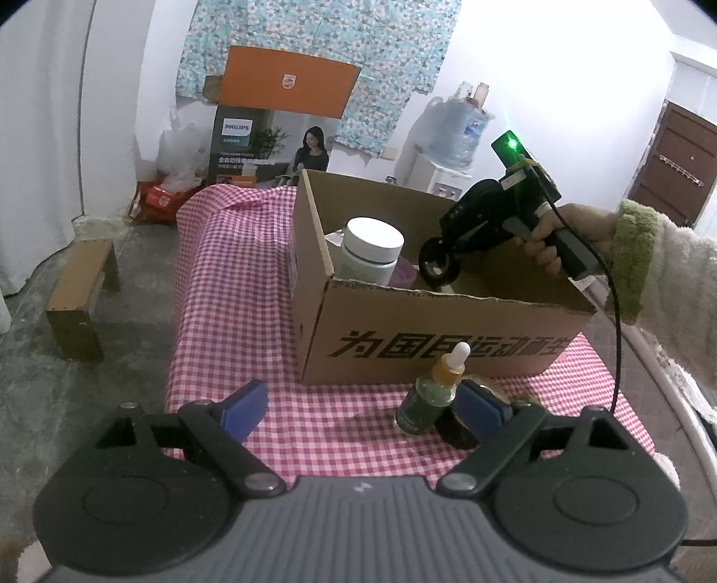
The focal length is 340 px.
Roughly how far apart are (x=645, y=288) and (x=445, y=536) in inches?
12.61

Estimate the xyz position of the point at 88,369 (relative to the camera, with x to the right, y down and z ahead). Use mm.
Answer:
(-712, 163, 648)

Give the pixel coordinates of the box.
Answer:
[448, 341]

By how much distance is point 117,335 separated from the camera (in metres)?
0.763

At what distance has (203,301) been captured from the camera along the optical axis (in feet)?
1.020

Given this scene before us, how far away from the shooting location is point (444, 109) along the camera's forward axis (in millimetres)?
1691

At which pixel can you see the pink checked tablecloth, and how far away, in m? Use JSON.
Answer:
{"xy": [232, 314], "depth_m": 0.309}

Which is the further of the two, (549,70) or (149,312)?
(549,70)

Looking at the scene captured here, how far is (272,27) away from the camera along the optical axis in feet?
4.084

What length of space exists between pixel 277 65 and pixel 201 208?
723 mm

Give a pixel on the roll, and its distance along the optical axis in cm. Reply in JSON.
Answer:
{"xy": [437, 266], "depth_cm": 43.8}

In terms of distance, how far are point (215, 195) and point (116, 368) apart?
0.567m

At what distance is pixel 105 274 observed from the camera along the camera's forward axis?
76.8 cm

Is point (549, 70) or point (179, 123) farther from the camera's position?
point (549, 70)

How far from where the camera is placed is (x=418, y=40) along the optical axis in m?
1.426

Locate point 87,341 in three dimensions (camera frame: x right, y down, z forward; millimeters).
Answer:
(-692, 85, 633)

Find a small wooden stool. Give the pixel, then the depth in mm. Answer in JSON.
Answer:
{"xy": [80, 296], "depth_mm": 595}

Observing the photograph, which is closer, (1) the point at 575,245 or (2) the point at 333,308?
(2) the point at 333,308

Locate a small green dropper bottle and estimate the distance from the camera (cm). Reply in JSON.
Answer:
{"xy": [426, 399], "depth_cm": 23.5}

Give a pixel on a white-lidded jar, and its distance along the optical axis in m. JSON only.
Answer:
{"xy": [372, 251], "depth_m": 0.272}

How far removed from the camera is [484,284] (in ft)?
1.649

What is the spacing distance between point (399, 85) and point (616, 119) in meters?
1.968

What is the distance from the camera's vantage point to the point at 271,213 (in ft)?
1.593
